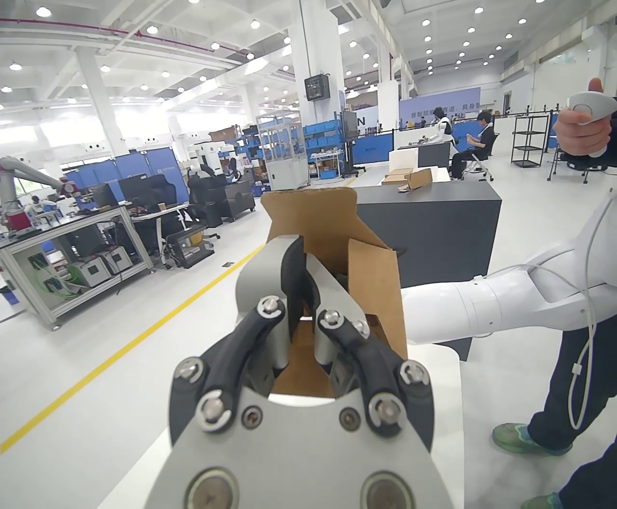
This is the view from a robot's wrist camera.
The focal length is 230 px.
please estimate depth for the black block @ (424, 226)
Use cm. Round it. about 99 cm
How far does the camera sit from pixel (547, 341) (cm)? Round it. about 121 cm
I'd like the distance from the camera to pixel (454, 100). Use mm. about 5959 mm
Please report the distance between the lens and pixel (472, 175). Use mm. about 4566 mm
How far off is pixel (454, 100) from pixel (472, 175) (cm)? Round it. about 302 cm
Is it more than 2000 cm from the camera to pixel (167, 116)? no
